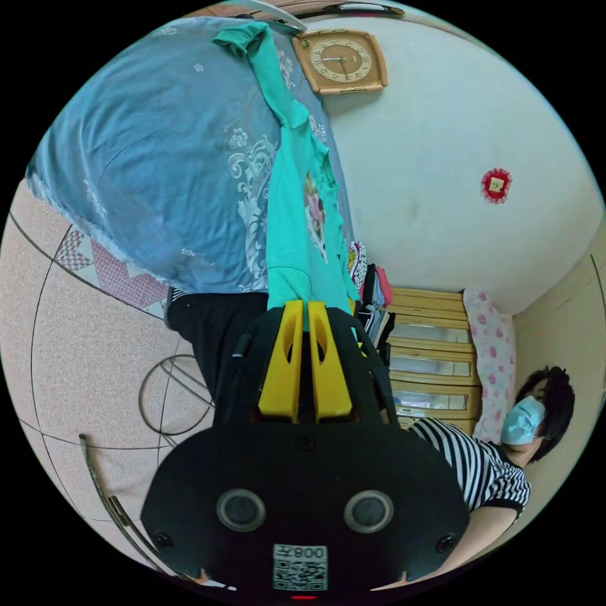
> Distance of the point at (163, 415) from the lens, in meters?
0.871
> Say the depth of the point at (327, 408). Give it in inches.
2.5
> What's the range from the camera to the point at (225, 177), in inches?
13.0
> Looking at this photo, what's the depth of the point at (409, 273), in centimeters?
230.1
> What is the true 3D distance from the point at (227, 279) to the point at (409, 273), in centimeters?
254.8
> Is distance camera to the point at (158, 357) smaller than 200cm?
yes
